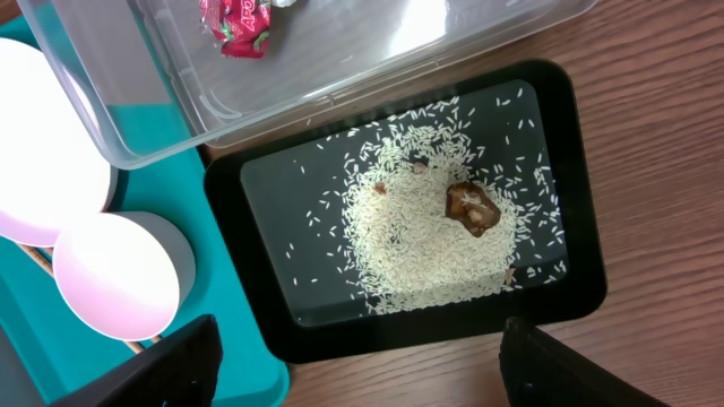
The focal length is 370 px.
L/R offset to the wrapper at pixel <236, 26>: 8 cm left
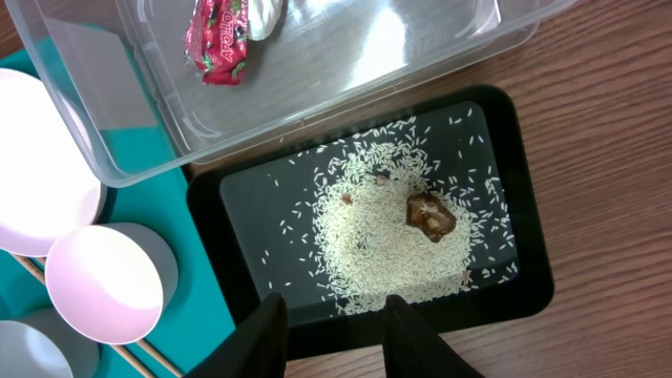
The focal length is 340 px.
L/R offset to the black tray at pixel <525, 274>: 17 cm right
